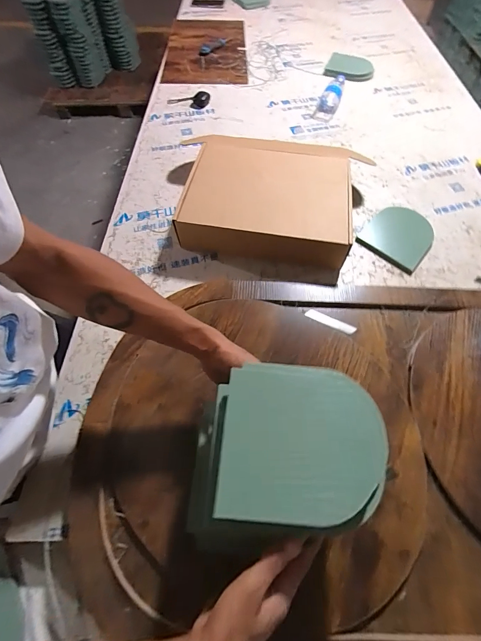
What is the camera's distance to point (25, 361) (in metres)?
0.385

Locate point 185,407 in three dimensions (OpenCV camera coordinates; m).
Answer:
(-0.090, 0.130, 0.606)

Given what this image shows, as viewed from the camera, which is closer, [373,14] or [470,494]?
[470,494]

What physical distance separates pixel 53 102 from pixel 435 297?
2.719 m

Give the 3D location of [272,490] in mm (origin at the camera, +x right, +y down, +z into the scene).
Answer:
(36, 167, 391)

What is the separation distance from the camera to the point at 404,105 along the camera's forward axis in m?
1.009

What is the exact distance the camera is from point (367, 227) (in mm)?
787

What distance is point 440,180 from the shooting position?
2.793ft

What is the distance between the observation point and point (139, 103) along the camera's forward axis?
2.101m

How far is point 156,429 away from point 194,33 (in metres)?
1.543

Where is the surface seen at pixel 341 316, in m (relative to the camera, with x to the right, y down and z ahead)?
(0.213, -0.022, 0.683)

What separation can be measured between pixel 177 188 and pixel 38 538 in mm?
731

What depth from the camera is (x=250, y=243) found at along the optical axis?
27.74 inches

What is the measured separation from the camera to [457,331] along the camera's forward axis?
0.652m

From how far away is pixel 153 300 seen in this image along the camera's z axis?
0.452 m

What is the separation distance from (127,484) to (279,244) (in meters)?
0.492

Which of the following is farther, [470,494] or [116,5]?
[116,5]

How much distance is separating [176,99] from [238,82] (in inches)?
9.93

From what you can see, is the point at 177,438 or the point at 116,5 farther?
the point at 116,5

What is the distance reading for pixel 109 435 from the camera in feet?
1.977

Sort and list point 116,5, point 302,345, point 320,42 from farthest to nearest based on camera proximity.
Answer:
point 116,5
point 320,42
point 302,345

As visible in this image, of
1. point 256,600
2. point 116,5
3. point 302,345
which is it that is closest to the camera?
point 256,600

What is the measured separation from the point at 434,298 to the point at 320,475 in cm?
48.5
